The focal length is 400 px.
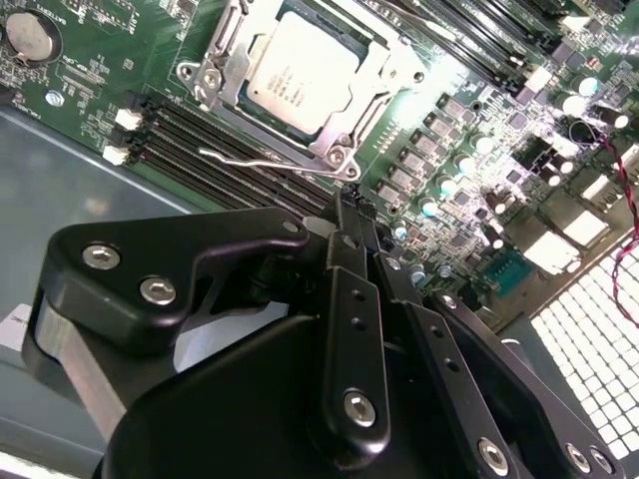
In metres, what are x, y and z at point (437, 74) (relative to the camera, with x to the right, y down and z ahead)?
(0.056, -0.076, 0.183)

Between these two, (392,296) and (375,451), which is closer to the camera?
(375,451)

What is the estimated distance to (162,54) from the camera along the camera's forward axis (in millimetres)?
184

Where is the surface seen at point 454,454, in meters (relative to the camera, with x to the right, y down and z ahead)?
(0.023, 0.036, 0.065)

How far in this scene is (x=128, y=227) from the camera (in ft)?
0.268

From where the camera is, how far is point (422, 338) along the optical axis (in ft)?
0.294

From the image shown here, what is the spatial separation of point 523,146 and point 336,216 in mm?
118

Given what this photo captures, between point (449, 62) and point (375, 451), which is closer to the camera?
point (375, 451)

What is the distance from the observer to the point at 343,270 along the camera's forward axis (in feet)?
0.331

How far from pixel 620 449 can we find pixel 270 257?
15.0cm

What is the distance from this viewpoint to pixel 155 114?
0.191 meters

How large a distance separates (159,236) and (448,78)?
0.156 meters

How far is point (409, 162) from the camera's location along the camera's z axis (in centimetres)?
19.7

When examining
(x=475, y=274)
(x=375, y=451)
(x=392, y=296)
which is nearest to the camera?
(x=375, y=451)

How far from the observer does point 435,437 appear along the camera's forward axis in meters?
0.071

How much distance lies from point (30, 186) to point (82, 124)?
0.045 metres

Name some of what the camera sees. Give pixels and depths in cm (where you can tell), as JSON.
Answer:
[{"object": "cpu cover", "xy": [391, 73], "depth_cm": 17.9}, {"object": "thin wire locking lever", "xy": [248, 164]}]

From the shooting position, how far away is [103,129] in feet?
0.665
